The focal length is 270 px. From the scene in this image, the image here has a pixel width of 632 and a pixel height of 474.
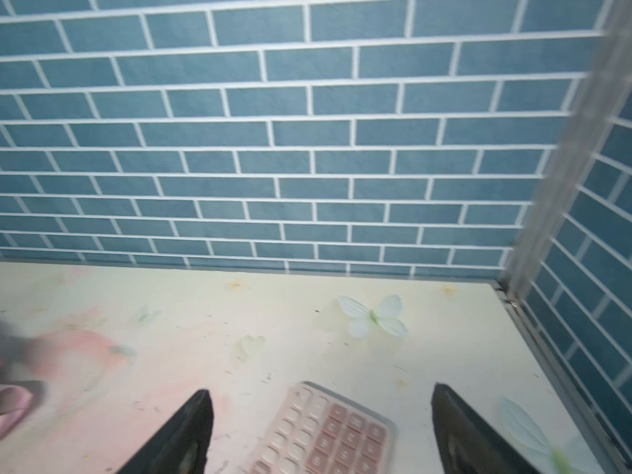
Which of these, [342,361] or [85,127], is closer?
[342,361]

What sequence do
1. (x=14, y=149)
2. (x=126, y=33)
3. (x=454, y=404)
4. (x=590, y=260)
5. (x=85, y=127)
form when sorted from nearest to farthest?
(x=454, y=404) < (x=590, y=260) < (x=126, y=33) < (x=85, y=127) < (x=14, y=149)

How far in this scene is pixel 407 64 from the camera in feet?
1.185

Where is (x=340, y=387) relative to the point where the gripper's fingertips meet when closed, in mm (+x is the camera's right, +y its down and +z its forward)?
(31, 124, 237)

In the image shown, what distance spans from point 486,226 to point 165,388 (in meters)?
0.538

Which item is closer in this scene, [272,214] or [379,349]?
[379,349]

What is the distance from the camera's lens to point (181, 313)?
1.441 feet

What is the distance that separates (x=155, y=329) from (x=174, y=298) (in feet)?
0.214

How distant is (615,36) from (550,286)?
312mm

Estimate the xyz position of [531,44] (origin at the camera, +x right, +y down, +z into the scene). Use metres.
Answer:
(0.268, -0.224, 0.338)

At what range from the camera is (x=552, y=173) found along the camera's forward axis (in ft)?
1.313

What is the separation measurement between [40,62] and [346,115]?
45.7cm

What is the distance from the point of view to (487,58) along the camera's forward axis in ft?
1.147

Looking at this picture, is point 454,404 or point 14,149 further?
point 14,149

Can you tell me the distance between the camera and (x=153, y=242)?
0.558 m

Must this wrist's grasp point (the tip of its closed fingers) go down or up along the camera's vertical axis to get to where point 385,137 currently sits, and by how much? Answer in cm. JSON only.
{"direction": "up", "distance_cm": 19.3}

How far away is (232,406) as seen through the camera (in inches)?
12.36

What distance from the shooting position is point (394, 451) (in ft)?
0.886

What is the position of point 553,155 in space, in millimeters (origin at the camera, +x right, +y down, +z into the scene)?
(350, -112, 393)

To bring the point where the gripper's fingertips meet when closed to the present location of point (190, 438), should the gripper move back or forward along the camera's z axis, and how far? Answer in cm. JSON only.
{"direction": "back", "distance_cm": 1.8}

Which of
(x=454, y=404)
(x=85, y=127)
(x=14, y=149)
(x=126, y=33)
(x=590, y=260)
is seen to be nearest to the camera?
(x=454, y=404)

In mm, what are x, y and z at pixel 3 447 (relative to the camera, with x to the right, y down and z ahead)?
(-345, 216, 287)

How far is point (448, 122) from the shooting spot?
389 mm

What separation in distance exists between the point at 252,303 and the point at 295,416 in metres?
0.202

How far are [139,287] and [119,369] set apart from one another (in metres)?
0.172

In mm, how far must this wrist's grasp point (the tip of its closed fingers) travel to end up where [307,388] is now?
252

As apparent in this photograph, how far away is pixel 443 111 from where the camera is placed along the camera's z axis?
38.3cm
